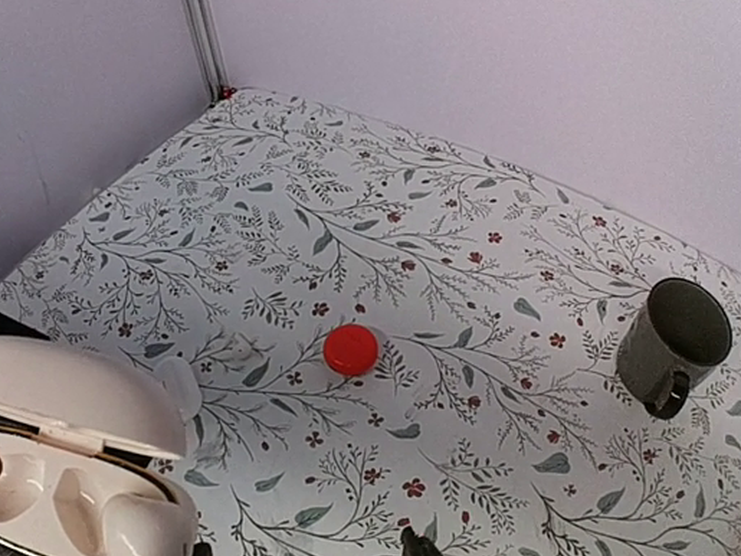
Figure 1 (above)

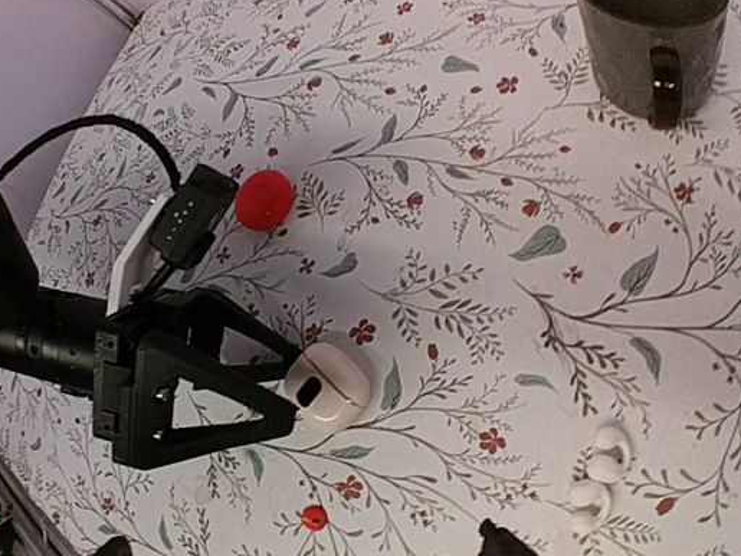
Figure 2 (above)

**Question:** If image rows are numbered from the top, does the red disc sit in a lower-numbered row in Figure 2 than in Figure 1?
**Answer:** yes

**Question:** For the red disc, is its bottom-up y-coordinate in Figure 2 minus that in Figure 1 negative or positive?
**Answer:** positive

